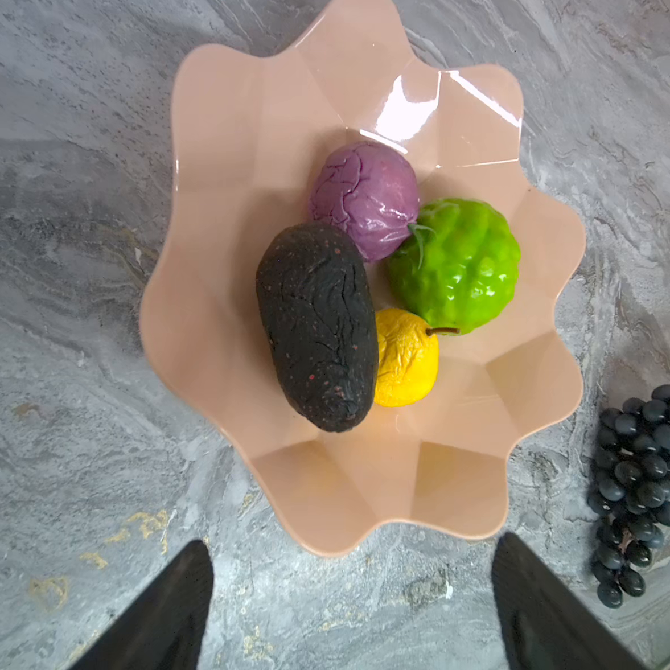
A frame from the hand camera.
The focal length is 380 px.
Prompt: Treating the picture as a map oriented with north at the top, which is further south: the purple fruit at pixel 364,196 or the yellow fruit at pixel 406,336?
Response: the yellow fruit

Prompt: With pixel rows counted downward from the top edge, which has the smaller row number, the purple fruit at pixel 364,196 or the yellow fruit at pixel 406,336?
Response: the purple fruit

